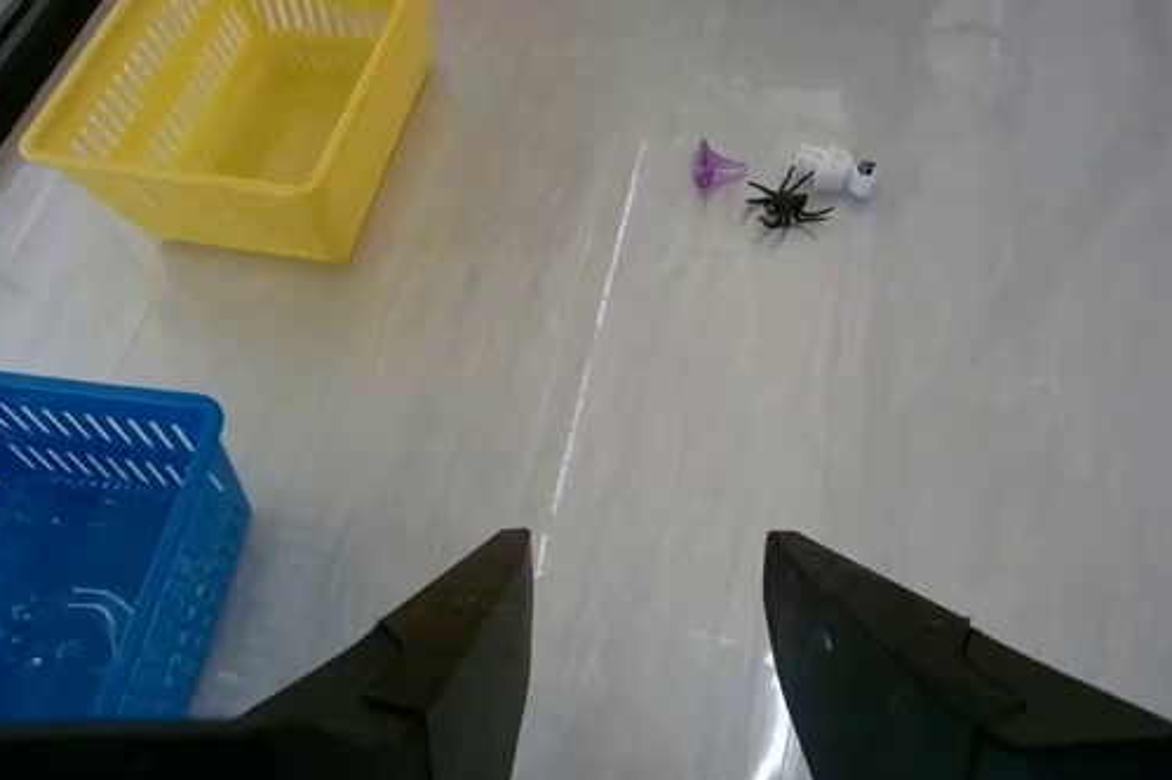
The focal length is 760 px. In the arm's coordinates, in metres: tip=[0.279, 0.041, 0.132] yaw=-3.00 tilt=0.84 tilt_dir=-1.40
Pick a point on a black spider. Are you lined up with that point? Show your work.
Black spider: pixel (780, 203)
Spot straight below the gripper: (633, 707)
Gap right in the picture ≈ 0.066 m
Gap up in the picture ≈ 0.195 m
Picture right, in the arm's axes = (cos(yaw), sin(yaw)) = (cos(-3.00), sin(-3.00)) = (-0.990, -0.141)
Picture up, in the arm's axes = (-sin(yaw), cos(yaw)) = (0.141, -0.990)
Move = gap right × picture right + gap up × picture up = 0.066 × (-0.990, -0.141) + 0.195 × (0.141, -0.990) = (-0.038, -0.202) m
New position = tip + move = (0.279, 0.041) + (-0.038, -0.202) = (0.241, -0.161) m
Length of the move = √((-0.038)² + (-0.202)²) = 0.206 m
Lined up (within 0.02 m)? 0.206 ≥ 0.02, so no
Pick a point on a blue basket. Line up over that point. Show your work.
Blue basket: pixel (36, 518)
Spot straight below the gripper: (633, 707)
Gap right in the picture ≈ -0.206 m
Gap up in the picture ≈ 0.063 m
Picture right, in the arm's axes = (cos(yaw), sin(yaw)) = (cos(-3.00), sin(-3.00)) = (-0.990, -0.141)
Picture up, in the arm's axes = (-sin(yaw), cos(yaw)) = (0.141, -0.990)
Move = gap right × picture right + gap up × picture up = -0.206 × (-0.990, -0.141) + 0.063 × (0.141, -0.990) = (0.213, -0.033) m
New position = tip + move = (0.279, 0.041) + (0.213, -0.033) = (0.492, 0.008) m
Length of the move = √(0.213² + (-0.033)²) = 0.216 m
Lined up before moving (within 0.02 m)? 0.216 ≥ 0.02, so no
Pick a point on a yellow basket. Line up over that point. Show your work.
Yellow basket: pixel (224, 118)
Spot straight below the gripper: (633, 707)
Gap right in the picture ≈ -0.176 m
Gap up in the picture ≈ 0.250 m
Picture right, in the arm's axes = (cos(yaw), sin(yaw)) = (cos(-3.00), sin(-3.00)) = (-0.990, -0.141)
Picture up, in the arm's axes = (-sin(yaw), cos(yaw)) = (0.141, -0.990)
Move = gap right × picture right + gap up × picture up = -0.176 × (-0.990, -0.141) + 0.250 × (0.141, -0.990) = (0.209, -0.223) m
New position = tip + move = (0.279, 0.041) + (0.209, -0.223) = (0.488, -0.182) m
Length of the move = √(0.209² + (-0.223)²) = 0.306 m
Lined up before moving (within 0.02 m)? 0.306 ≥ 0.02, so no
